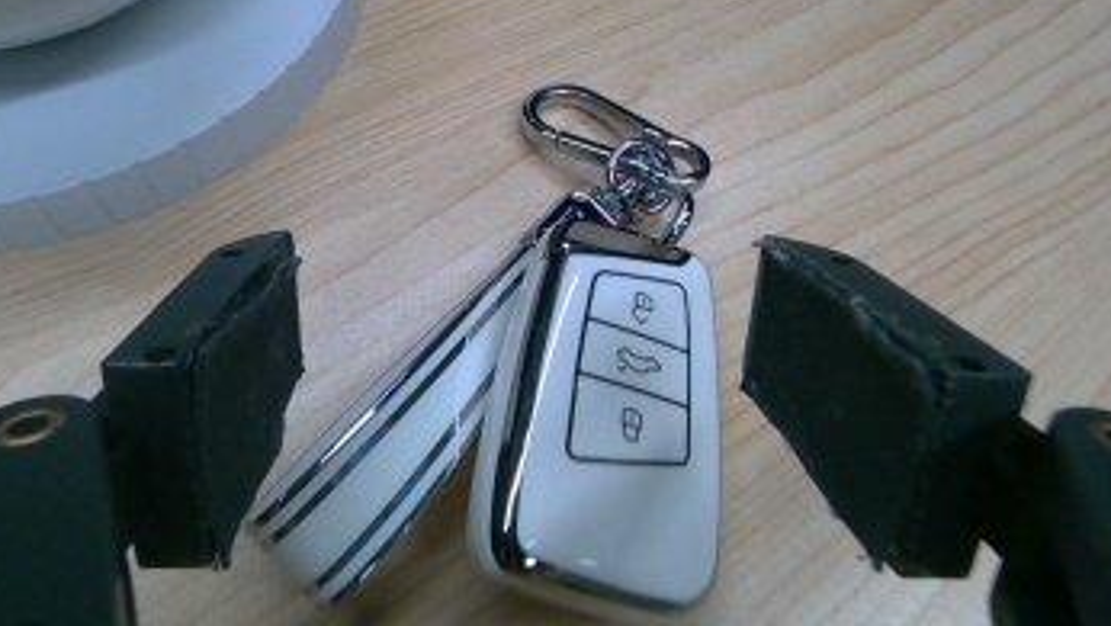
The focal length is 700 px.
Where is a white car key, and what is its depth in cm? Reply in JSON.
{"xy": [595, 502], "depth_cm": 10.3}
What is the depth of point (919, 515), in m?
0.067
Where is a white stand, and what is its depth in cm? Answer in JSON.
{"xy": [14, 149], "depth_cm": 14.2}
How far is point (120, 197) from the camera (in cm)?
14.4
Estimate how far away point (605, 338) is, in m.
0.116
